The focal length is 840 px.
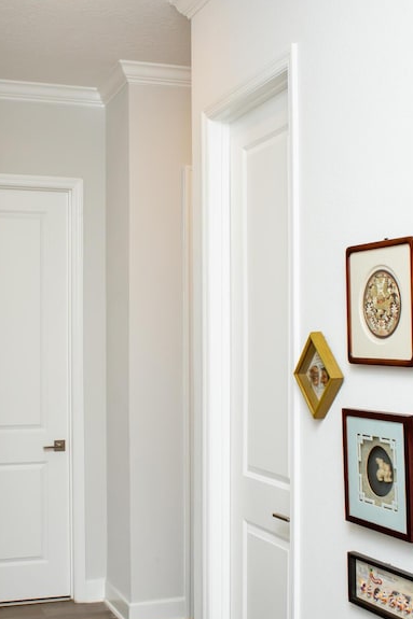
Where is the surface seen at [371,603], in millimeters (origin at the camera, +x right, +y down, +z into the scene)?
(409, 728, 2041)

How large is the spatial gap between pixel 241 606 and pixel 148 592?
117 centimetres

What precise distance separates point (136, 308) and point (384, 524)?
93.2 inches

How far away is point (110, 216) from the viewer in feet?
14.9

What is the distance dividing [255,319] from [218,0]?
1.17 m

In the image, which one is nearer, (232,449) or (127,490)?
(232,449)

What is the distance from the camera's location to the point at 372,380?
2112 mm

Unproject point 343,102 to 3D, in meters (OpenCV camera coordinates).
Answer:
(0.35, -0.53, 2.26)

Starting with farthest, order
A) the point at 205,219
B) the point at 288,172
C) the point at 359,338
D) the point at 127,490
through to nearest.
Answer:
the point at 127,490 > the point at 205,219 > the point at 288,172 > the point at 359,338

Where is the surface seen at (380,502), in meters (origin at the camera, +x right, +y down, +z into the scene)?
(0.42, 0.47, 2.02)

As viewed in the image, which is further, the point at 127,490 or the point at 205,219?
the point at 127,490

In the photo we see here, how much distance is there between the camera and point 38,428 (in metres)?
4.49

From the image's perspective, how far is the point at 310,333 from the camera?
95.3 inches

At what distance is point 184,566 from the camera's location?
414 cm

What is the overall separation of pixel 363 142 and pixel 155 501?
8.14ft

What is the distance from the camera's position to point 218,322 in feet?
10.3

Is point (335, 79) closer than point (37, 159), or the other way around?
point (335, 79)

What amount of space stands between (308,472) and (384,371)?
1.58ft

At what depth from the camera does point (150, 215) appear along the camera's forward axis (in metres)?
4.21

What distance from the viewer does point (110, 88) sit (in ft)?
14.5

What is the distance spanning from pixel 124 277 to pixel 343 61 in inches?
85.4

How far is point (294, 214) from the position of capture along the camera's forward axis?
2491 mm

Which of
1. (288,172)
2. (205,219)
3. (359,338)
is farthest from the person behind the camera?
(205,219)
